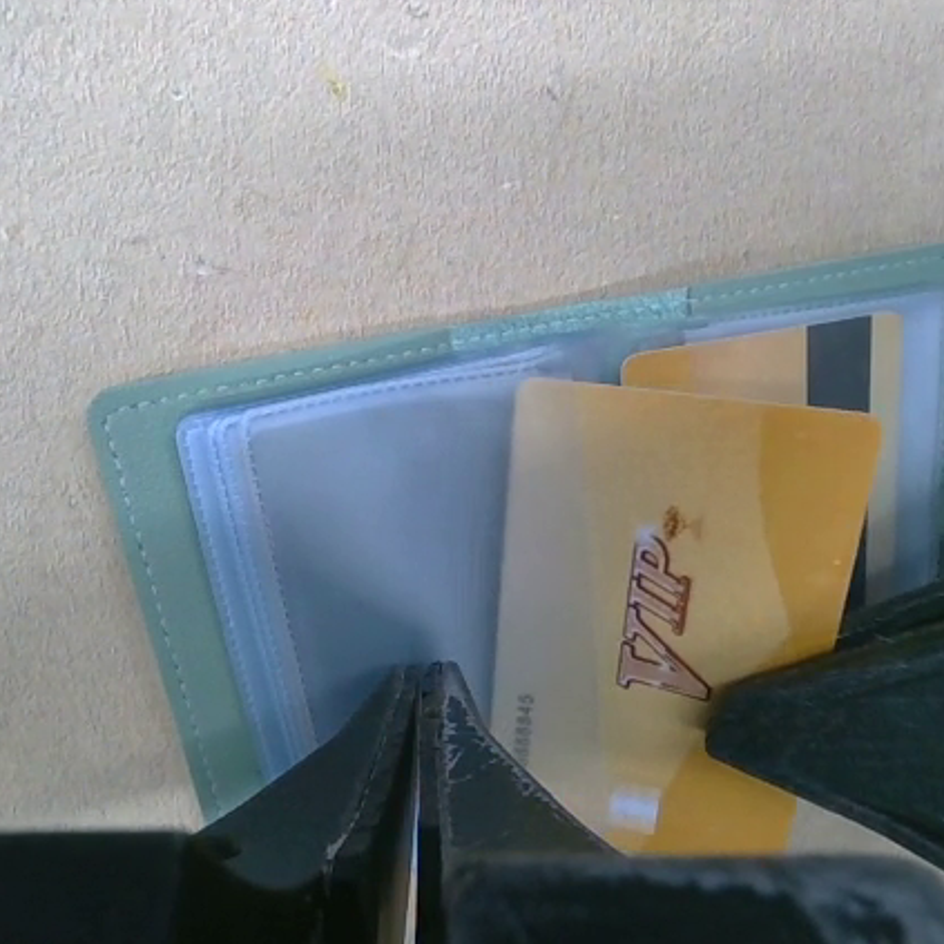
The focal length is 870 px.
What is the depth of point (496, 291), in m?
0.147
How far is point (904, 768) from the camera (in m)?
0.130
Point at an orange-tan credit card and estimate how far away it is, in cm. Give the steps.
Pixel: (684, 527)
Edges: (500, 603), (830, 641)
Span in the image = √((830 − 500)² + (641 − 603)²) = 332 px
True span ≈ 5.5 cm
Distance from the camera = focal length × true span / span in the image = 870 × 5.5 / 332 = 14.4 cm
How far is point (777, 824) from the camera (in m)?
0.146
